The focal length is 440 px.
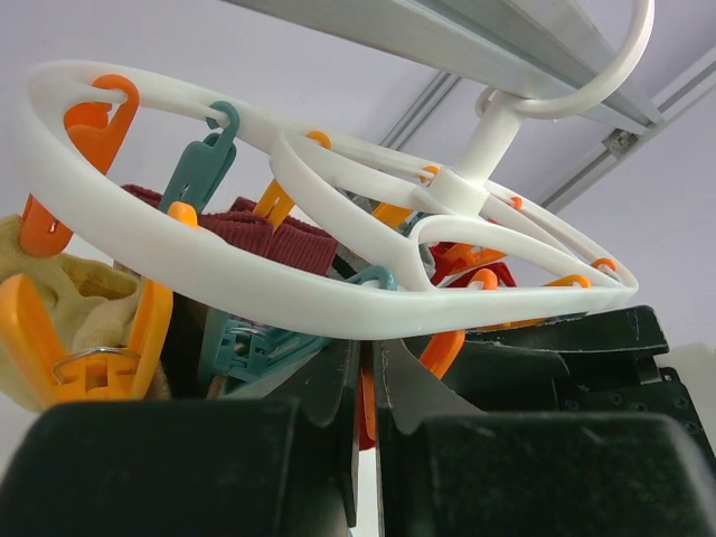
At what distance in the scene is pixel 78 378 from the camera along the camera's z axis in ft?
0.33

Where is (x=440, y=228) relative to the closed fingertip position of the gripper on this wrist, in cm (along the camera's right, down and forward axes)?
(2.8, -3.4, 1.4)

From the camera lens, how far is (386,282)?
0.11 meters

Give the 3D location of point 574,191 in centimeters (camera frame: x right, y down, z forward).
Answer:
(32.4, -11.9, 66.9)

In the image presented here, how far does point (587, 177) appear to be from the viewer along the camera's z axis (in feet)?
2.14

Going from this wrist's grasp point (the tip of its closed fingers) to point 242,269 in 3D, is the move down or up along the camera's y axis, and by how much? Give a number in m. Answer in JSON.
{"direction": "up", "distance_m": 0.019}

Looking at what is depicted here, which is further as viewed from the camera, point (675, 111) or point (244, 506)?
point (675, 111)

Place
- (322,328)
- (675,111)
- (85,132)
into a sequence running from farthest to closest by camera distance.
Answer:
1. (675,111)
2. (85,132)
3. (322,328)

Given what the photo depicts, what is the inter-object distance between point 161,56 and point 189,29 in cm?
4.0

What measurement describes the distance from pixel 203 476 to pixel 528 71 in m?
0.15

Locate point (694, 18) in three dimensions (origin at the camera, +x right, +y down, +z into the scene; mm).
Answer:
(434, -329, 569)

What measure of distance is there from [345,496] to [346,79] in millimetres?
676

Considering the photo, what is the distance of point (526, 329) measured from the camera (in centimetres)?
19.8

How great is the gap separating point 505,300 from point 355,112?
67.0 centimetres

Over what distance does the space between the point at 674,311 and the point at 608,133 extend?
283mm

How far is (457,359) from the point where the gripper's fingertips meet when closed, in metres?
0.05

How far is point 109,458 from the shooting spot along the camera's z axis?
0.104 feet

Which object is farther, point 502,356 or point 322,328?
point 502,356

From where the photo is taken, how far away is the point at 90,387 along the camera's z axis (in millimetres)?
102

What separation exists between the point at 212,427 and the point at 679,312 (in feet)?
2.56

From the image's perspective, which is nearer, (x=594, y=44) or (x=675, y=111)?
(x=594, y=44)

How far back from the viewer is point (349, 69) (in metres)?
0.64

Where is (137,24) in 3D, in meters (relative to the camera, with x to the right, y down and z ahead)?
(-0.210, -0.227, 0.400)

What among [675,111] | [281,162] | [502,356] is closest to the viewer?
[281,162]

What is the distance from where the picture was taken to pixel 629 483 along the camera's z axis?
0.03 m

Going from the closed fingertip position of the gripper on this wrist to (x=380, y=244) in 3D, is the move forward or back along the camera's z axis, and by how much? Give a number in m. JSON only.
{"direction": "back", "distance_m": 0.029}

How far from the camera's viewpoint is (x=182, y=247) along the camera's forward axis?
7.6cm
